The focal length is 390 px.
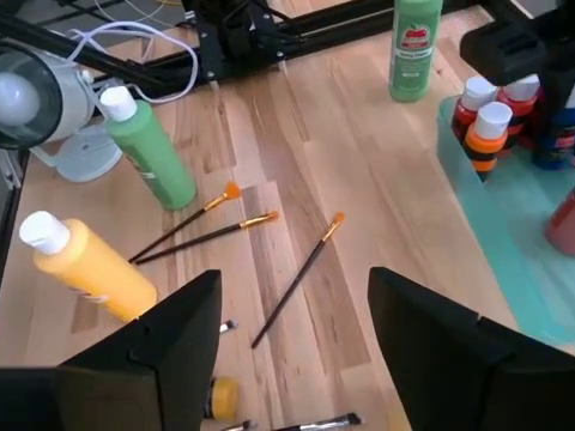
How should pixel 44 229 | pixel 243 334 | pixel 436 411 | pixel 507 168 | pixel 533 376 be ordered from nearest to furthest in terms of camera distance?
pixel 533 376
pixel 436 411
pixel 44 229
pixel 243 334
pixel 507 168

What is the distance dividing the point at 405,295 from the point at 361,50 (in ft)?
1.853

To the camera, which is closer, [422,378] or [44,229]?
[422,378]

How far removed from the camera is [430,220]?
41.6 cm

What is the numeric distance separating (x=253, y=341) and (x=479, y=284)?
221 millimetres

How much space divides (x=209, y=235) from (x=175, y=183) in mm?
71

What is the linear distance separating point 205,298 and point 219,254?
356 millimetres

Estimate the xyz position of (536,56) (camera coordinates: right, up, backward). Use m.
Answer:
(0.172, 0.110, -0.278)

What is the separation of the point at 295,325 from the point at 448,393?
0.317m

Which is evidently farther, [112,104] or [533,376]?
[112,104]

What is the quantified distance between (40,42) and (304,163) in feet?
1.244

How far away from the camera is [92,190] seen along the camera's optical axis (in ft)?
1.695

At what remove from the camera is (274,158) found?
495 mm

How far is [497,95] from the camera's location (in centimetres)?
38.8

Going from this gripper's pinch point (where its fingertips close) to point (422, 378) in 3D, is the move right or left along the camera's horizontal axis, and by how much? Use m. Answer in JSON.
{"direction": "right", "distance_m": 0.023}

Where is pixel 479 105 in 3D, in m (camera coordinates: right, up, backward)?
(0.180, 0.103, -0.373)

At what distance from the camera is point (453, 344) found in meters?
0.069

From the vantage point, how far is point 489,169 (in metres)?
0.400

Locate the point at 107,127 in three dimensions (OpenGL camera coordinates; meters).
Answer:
(-0.177, 0.087, -0.371)

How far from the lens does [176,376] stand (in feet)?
0.217

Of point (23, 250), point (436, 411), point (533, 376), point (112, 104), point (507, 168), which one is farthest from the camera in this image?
point (23, 250)

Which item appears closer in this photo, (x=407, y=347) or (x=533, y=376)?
(x=533, y=376)

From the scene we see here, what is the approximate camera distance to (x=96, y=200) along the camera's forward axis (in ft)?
1.661

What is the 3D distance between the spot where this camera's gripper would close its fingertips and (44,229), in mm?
255

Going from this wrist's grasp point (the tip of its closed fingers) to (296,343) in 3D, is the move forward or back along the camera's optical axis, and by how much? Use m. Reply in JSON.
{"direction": "forward", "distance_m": 0.260}

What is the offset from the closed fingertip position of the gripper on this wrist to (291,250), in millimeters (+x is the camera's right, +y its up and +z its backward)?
(0, -20, -313)

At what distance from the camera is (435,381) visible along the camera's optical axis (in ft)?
0.246
